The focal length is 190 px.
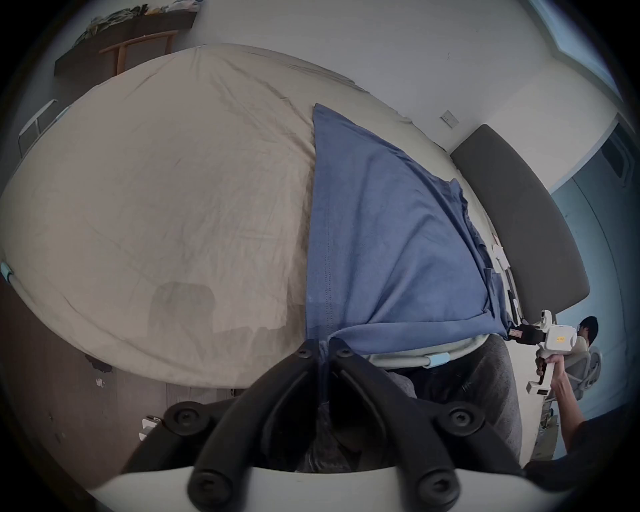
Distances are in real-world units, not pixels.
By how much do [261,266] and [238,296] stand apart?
31mm

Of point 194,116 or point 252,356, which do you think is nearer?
point 252,356

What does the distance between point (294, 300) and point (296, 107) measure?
0.388 meters

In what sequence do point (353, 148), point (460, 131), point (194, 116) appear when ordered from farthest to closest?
point (460, 131) > point (353, 148) > point (194, 116)

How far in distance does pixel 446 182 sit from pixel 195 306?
0.658 meters

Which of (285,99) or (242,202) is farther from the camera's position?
(285,99)

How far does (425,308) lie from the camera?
0.203 m

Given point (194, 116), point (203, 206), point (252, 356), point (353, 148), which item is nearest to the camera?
point (252, 356)

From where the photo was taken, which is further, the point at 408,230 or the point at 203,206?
the point at 408,230

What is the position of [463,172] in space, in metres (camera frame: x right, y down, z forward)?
(1.140, -0.671, 1.139)

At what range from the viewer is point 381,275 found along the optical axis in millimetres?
191

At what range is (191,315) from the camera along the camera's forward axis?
0.107 metres

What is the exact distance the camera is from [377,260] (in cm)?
20.0

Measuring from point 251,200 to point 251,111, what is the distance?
212 mm

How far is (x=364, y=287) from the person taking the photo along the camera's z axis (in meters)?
0.176

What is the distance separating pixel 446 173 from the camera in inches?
29.62

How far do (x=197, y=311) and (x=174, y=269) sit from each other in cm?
3.6

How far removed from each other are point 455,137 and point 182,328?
6.424ft

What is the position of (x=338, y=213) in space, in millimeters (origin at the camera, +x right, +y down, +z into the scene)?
(20, -49, 207)

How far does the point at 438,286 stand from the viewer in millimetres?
235

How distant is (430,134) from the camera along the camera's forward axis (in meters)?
1.182

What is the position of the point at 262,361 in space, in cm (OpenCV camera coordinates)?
(-4.1, 7.4, 11.7)

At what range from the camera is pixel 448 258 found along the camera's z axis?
28.3 cm
